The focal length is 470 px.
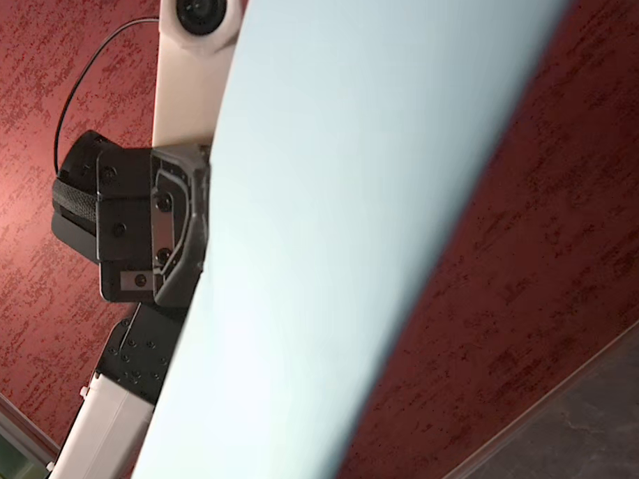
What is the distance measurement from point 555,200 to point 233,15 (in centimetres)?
66.6

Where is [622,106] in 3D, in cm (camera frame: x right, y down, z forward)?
(36.4, -15.1, 77.8)

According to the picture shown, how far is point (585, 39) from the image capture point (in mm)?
755

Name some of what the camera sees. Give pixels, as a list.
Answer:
- rectangular paper [345, 250]

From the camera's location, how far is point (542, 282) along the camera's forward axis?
0.794 m

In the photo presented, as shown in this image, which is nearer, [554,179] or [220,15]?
[220,15]

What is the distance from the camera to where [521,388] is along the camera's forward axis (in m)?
0.813

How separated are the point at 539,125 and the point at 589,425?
1.190 feet

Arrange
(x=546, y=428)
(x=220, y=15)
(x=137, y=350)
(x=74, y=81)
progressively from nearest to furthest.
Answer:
(x=220, y=15), (x=137, y=350), (x=74, y=81), (x=546, y=428)

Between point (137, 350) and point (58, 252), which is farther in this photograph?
point (58, 252)

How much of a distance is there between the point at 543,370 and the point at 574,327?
0.231 feet

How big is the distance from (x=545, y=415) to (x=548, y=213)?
257mm

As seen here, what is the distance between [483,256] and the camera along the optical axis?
770 mm

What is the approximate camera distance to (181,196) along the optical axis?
0.187 m

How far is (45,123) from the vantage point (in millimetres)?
606

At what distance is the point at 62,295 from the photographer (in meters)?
0.638

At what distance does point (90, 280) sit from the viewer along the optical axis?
64.5cm

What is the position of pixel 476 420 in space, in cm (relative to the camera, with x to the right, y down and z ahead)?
(22.6, 26.6, 80.6)
